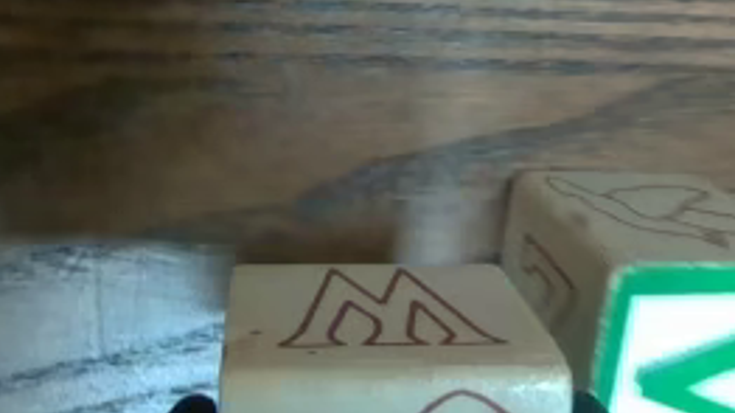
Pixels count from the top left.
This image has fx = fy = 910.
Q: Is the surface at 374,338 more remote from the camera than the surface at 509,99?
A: nope
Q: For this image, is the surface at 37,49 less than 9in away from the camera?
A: yep
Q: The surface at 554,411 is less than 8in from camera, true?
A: yep
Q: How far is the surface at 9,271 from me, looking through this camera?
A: 5in
